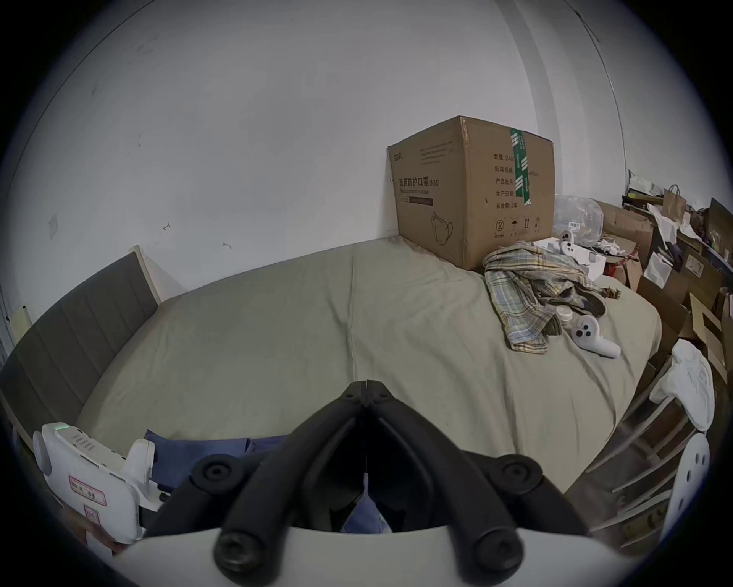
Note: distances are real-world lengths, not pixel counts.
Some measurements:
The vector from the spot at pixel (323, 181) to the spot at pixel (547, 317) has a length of one hundred four centimetres.
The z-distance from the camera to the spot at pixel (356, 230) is one hundred twelve centimetres.
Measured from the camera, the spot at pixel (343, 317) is fifty-two centimetres away.
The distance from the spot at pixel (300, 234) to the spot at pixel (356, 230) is thirty centimetres.
